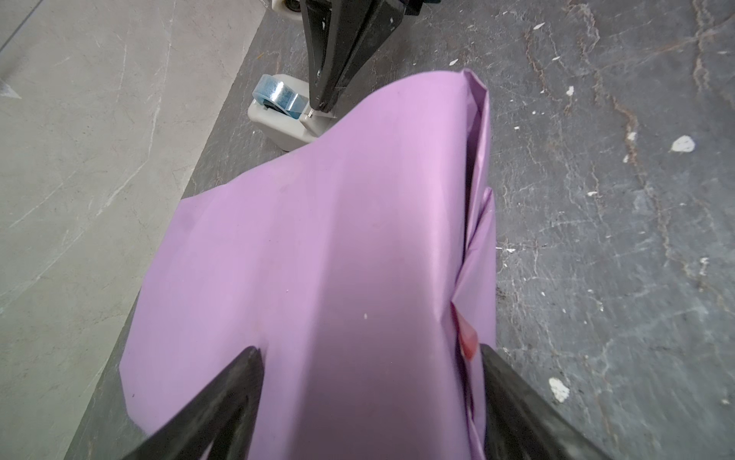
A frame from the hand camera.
1. How far is the paper at (337, 239) from me, looking through this camera? (Unit: inches) Use a full sentence.
The distance from the camera to the paper at (337, 239) is 3.6 inches.
2. distance camera the surface at (95, 66)
(Unit: inches) Use a full sentence.
From the look of it, the surface at (95, 66) is 14.7 inches from the camera.
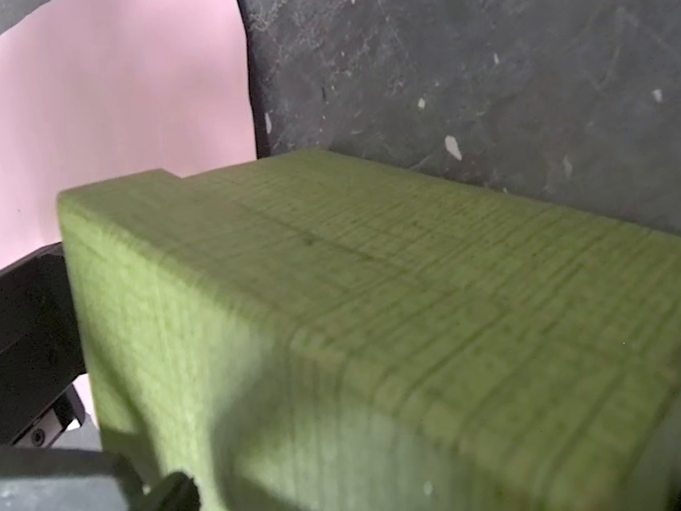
3. How far is the surface at (335, 29) from me, looking through this camera? (Unit: inches) Use a full sentence.
The distance from the camera to the surface at (335, 29) is 6.3 inches.
4. distance camera the paper at (124, 45)
(Unit: inches) Use a full sentence.
From the look of it, the paper at (124, 45) is 10.6 inches from the camera.
